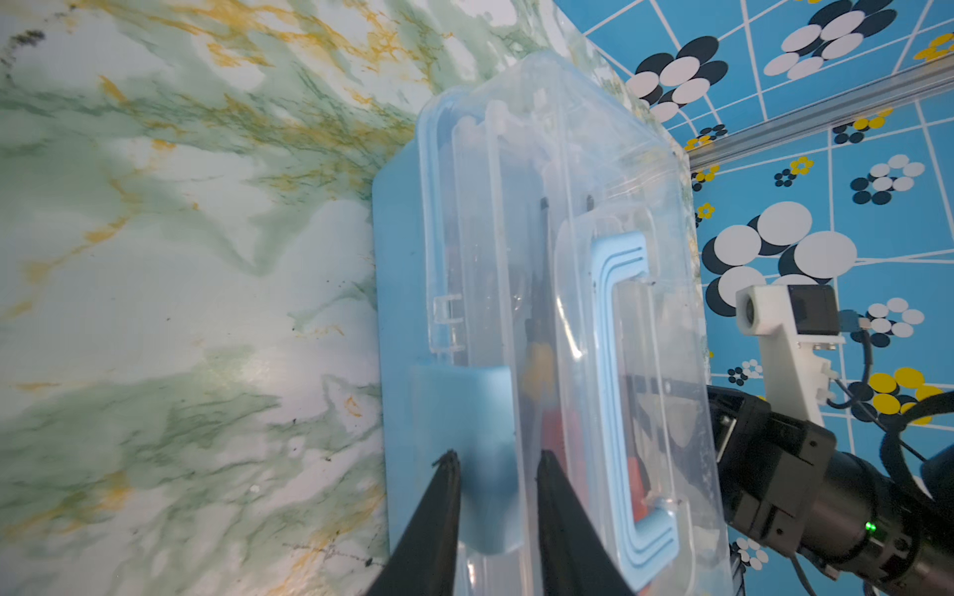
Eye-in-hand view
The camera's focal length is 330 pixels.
Measured left/right from the fingertips, the light-blue plastic latch @ (468, 431) sits 0.8 centimetres to the left.
The off-center distance of the blue handle @ (647, 539) from the gripper centerline is 5.8 centimetres to the right.
The remaining forward travel before the fingers are even with the blue handle @ (647, 539) is 1.0 centimetres.
In the pointing direction, the distance still to close between the jaws and the light-blue plastic latch @ (468, 431) is 0.6 centimetres.
As shown by the wrist cam, the gripper reaches the blue handle @ (647, 539) in aim by moving down.
